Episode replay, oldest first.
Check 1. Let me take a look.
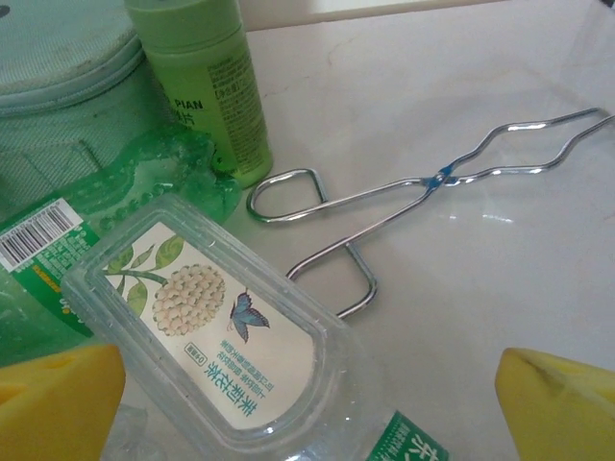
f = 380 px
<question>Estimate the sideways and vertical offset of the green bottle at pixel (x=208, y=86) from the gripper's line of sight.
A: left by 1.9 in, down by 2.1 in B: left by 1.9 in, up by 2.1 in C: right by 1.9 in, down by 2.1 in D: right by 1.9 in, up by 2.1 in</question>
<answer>B: left by 1.9 in, up by 2.1 in</answer>
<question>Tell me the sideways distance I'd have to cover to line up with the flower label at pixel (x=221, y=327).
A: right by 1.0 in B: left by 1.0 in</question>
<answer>B: left by 1.0 in</answer>
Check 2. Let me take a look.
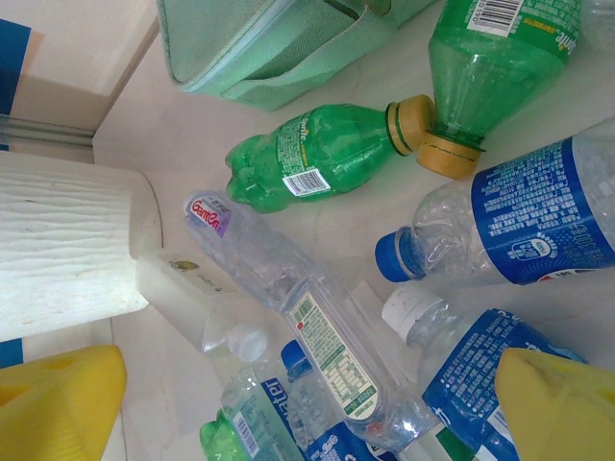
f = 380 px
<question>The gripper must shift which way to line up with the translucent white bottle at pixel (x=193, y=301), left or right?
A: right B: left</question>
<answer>B: left</answer>
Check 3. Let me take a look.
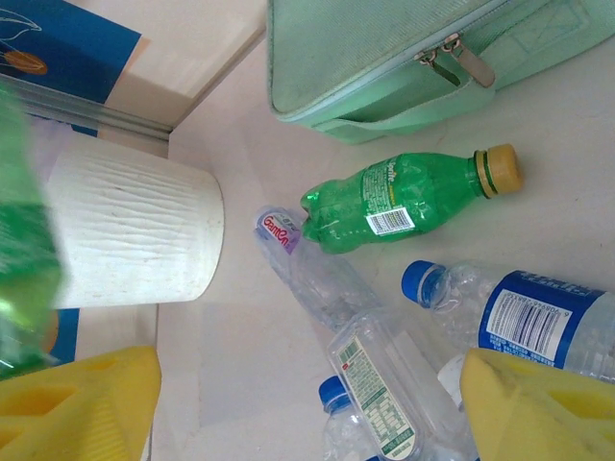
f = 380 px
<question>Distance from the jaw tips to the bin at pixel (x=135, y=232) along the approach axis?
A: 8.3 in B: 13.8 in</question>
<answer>B: 13.8 in</answer>
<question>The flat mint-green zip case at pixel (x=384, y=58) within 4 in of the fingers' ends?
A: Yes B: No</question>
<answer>B: No</answer>
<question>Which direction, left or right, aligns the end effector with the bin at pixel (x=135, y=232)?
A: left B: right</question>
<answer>A: left</answer>
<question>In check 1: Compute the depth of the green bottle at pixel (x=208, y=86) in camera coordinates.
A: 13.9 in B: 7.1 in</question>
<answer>B: 7.1 in</answer>
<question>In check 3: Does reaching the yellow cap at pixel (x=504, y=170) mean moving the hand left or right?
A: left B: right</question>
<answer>B: right</answer>
